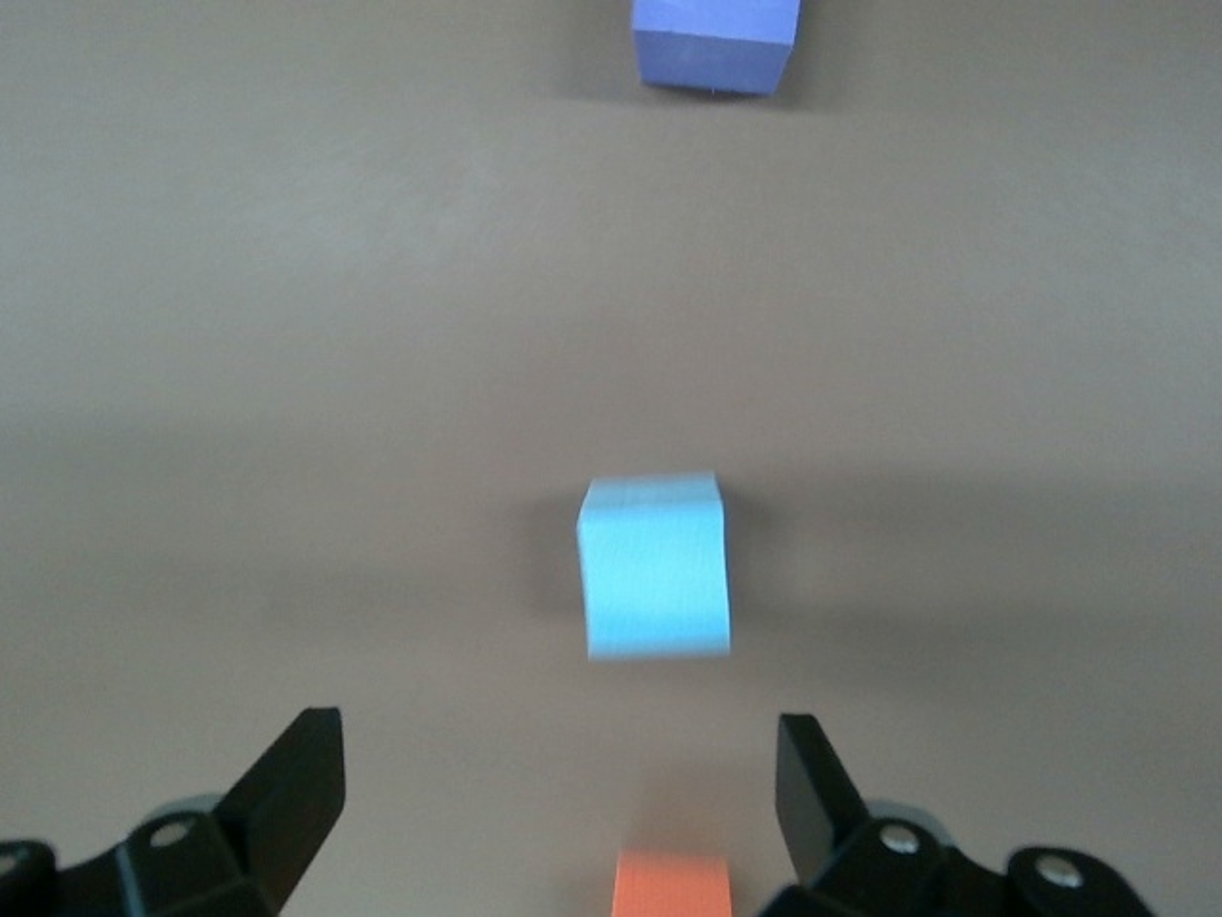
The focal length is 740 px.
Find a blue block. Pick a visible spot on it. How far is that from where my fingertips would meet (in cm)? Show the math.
Where the fingertips would meet: pixel (567, 730), depth ≈ 16.4 cm
Blue block: pixel (653, 566), depth ≈ 30.1 cm
Forward = object depth − fingertip depth = 30.1 − 16.4 = 13.7 cm
Right of the fingertips ≈ 2.6 cm
Down from the fingertips ≈ -1.7 cm
Total distance = √(forward² + right² + down²) = √(13.7² + 2.6² + (-1.7)²) = 14.0 cm
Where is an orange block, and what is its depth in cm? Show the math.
Location: (673, 887)
Opposite edges: (615, 883), (730, 883)
Span in pixels = 730 − 615 = 115 px
Actual span ≈ 6.0 cm
Distance = focal length × actual span ÷ span in pixels = 740 × 6.0 ÷ 115 = 38.6 cm
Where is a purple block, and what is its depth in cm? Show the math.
Location: (713, 42)
Opposite edges: (634, 48), (793, 48)
Span in pixels = 793 − 634 = 159 px
Actual span ≈ 6.0 cm
Distance = focal length × actual span ÷ span in pixels = 740 × 6.0 ÷ 159 = 27.9 cm
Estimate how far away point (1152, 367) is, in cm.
33.1
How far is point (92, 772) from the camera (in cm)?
40.1
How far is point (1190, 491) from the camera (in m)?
0.339
